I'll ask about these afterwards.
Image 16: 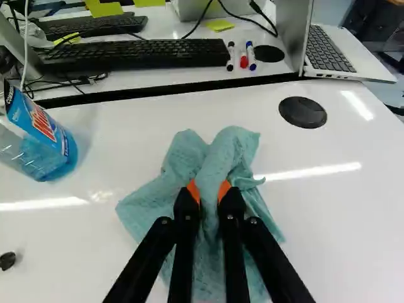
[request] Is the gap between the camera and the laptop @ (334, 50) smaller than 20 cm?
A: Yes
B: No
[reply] B
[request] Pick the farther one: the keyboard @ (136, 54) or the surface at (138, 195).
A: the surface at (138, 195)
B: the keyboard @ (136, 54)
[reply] B
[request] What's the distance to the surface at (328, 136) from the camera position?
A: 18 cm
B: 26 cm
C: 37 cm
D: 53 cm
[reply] B
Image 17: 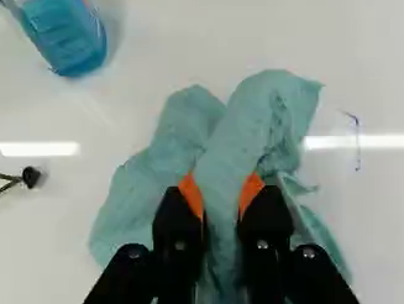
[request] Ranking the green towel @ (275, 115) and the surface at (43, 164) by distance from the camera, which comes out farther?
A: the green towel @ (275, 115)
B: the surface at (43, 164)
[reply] B
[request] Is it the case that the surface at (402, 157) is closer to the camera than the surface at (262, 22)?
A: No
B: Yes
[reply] B
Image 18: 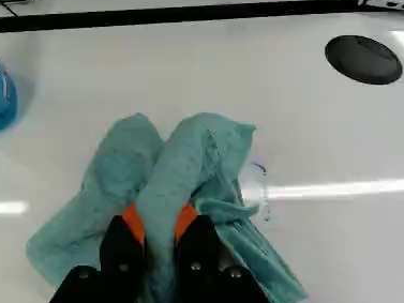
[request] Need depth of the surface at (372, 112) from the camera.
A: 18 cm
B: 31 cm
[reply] B
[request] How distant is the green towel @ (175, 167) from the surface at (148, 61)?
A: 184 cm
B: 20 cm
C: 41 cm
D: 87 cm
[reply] B
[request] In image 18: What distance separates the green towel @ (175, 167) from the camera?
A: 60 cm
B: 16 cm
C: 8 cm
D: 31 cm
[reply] B
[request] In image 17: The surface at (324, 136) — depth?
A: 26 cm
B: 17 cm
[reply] A
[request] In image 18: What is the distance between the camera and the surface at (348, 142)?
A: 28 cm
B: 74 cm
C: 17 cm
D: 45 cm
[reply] A
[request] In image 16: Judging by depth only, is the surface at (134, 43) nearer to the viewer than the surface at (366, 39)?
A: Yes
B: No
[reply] A
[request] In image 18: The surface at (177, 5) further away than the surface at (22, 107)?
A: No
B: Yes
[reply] B
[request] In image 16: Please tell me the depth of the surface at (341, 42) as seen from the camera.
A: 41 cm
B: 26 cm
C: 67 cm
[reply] A
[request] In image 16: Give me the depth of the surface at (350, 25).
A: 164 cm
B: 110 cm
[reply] A
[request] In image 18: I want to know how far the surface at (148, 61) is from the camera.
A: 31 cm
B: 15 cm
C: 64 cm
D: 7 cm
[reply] A
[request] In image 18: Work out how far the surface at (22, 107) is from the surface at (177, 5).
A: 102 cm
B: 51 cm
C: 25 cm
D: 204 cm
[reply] C
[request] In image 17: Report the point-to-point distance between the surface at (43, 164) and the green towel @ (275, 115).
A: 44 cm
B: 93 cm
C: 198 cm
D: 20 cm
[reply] D
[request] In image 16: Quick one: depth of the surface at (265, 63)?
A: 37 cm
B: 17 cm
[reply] A
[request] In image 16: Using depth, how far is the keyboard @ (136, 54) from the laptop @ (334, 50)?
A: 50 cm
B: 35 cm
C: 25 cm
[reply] A
